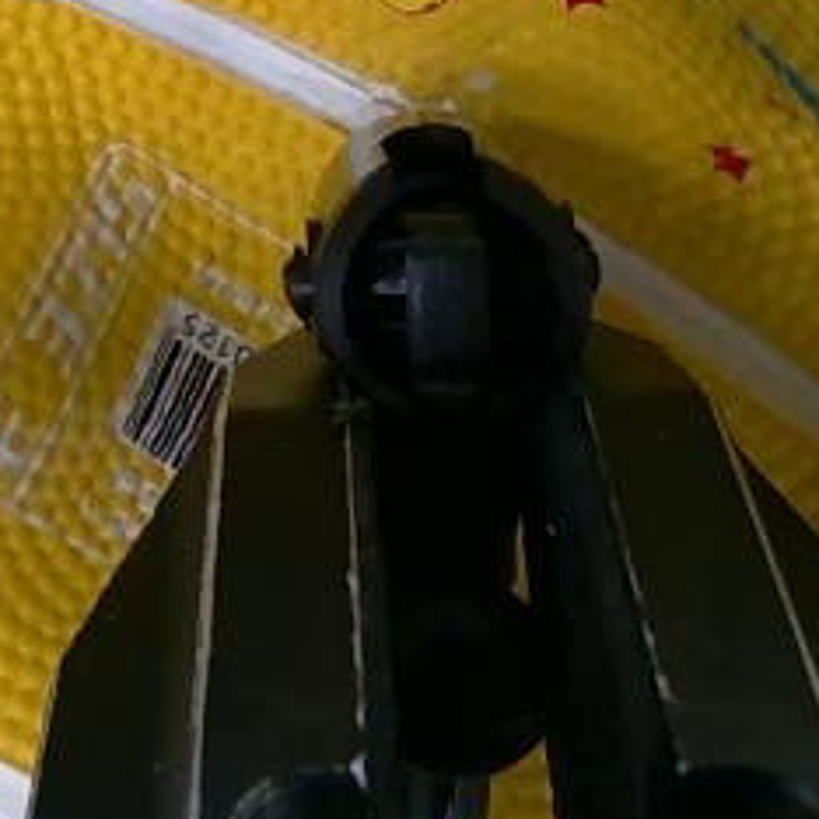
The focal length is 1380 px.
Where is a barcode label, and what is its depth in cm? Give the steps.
Position in the image: (190, 362)
Edges: (140, 446), (213, 319)
Size in the image = √((213 − 140)² + (446 − 319)²) = 146 px
Real size ≈ 1.2 cm
Distance from the camera = focal length × real size / size in the image = 1380 × 1.2 / 146 = 11.3 cm
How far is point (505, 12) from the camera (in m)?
0.106
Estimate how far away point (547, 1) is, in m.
0.104
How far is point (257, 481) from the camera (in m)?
0.076
